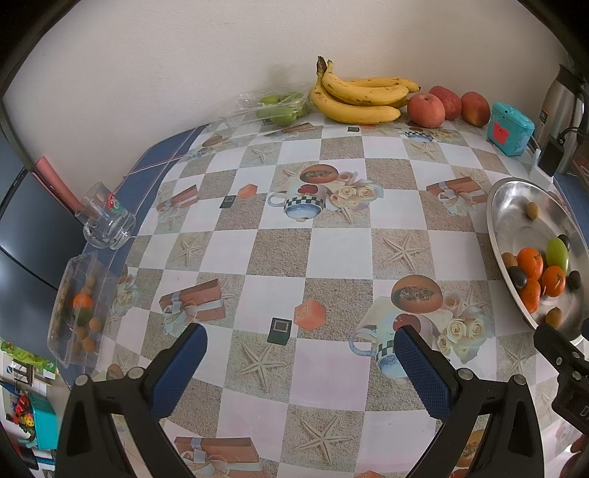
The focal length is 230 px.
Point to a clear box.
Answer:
[79, 313]

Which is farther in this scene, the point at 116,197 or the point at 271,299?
the point at 116,197

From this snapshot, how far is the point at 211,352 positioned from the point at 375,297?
0.559 feet

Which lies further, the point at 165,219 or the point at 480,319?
the point at 165,219

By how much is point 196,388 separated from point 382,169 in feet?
1.135

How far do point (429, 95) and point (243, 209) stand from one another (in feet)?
1.255

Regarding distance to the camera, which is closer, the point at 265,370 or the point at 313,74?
the point at 265,370

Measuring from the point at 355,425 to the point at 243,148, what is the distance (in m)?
0.425

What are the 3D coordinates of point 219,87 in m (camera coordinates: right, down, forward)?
(-0.197, -0.426, 0.417)

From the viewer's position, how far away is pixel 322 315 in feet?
0.661

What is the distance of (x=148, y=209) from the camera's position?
1.176 ft

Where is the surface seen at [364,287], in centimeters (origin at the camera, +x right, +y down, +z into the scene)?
(6.2, 2.7, 20.7)

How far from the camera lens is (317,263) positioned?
0.755 feet

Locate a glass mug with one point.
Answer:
[107, 217]

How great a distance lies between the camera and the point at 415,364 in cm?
8.1

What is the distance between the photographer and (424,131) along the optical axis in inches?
12.04

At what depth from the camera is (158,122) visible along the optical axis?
1.622 feet

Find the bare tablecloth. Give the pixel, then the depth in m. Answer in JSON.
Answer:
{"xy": [331, 250], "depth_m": 0.234}

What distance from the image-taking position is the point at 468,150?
0.876 ft

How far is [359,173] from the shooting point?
0.921ft
